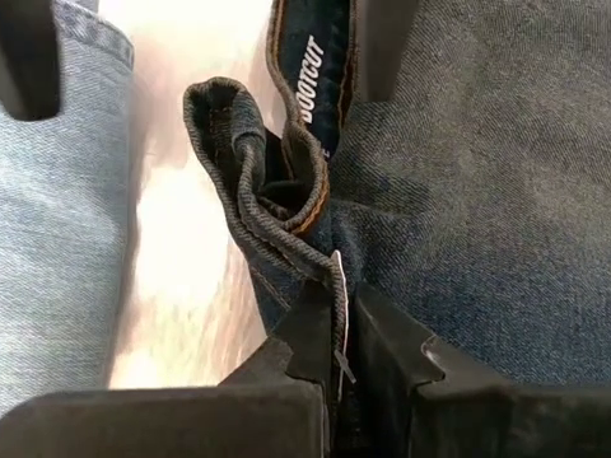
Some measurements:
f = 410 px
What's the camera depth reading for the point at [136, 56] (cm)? 17.2 cm
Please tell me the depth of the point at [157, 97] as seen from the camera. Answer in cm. 17.3 cm
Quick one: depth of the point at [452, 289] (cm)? 12.9 cm
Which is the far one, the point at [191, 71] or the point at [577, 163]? the point at [191, 71]
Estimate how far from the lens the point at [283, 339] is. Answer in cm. 7.2 cm
